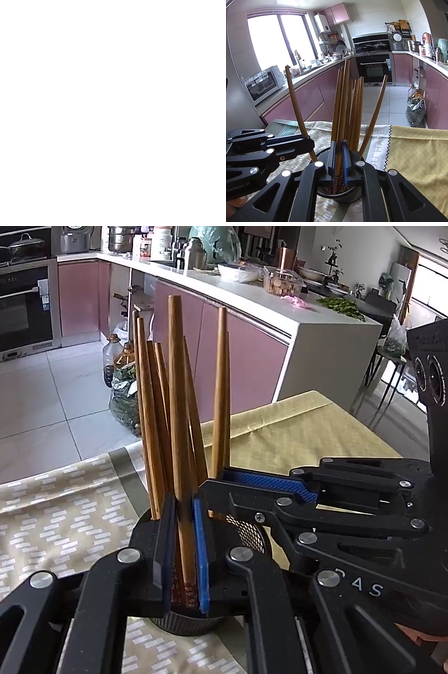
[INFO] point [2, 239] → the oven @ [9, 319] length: 74 cm.
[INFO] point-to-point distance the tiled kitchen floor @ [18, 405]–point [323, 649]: 186 cm.
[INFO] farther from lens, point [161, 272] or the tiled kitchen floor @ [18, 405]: The tiled kitchen floor @ [18, 405].
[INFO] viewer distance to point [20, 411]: 136 cm.
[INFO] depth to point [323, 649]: 6 cm.
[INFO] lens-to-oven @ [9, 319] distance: 152 cm.
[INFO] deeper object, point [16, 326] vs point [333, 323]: Point [16, 326].
